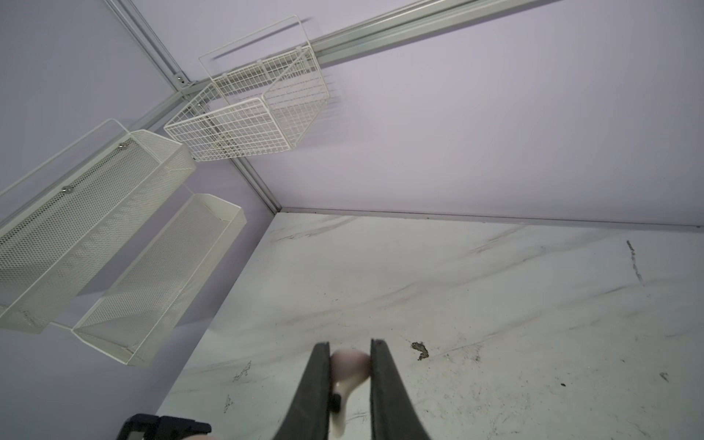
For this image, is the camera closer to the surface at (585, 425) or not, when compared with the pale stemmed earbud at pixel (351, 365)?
no
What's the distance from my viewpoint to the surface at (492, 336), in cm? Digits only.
40.4
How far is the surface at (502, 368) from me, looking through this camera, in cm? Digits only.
37.5
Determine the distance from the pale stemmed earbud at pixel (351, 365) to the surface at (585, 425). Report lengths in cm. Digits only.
42.3
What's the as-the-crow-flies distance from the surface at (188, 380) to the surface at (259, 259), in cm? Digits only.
30.3
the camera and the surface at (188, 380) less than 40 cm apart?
no
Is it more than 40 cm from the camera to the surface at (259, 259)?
yes
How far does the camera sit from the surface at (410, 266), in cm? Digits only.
53.5
